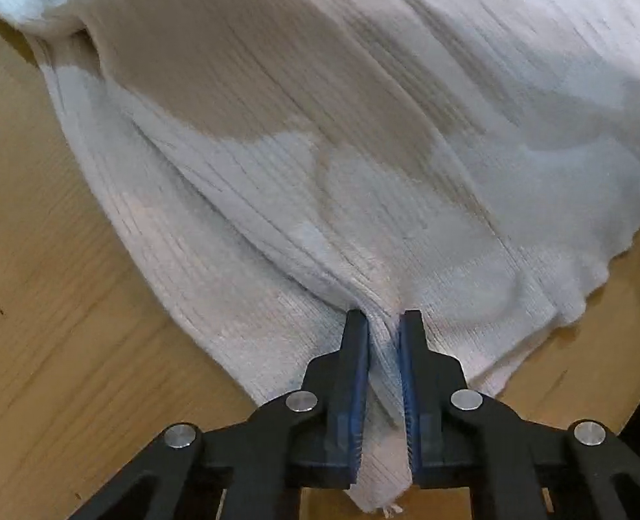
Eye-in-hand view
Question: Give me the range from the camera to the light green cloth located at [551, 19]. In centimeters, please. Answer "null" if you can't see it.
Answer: null

